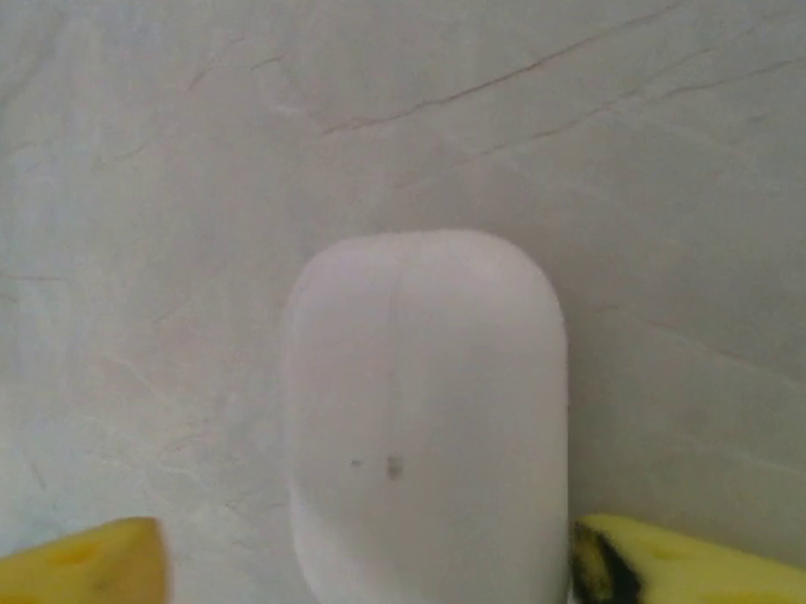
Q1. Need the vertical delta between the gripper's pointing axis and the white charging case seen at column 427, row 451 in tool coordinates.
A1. Up by 1.5cm.

